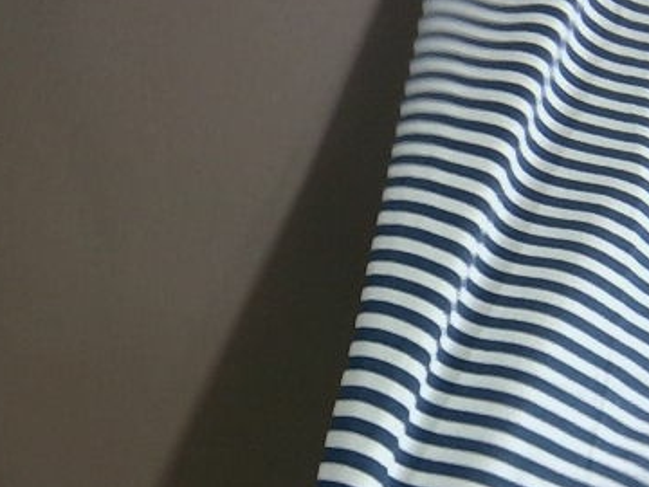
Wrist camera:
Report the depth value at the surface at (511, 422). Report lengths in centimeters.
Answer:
23.6 centimeters
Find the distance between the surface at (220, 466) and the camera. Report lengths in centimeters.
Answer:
22.4 centimeters
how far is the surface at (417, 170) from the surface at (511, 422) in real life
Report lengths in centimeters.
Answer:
7.5 centimeters
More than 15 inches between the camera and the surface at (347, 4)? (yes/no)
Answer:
no
